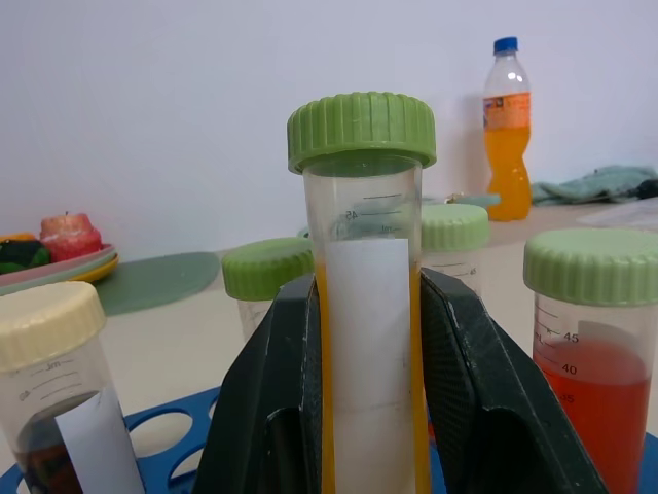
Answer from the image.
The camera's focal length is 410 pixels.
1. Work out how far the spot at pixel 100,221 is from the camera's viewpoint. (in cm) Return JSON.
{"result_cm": 57.9}
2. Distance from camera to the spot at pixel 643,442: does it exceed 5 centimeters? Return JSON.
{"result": true}
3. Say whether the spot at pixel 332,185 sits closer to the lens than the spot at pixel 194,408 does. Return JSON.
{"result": true}
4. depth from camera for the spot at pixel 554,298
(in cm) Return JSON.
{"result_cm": 10.5}
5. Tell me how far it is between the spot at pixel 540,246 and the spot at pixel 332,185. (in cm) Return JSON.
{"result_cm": 6.0}
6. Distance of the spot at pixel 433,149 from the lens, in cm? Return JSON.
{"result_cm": 9.0}
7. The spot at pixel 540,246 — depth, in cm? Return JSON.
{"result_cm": 10.7}
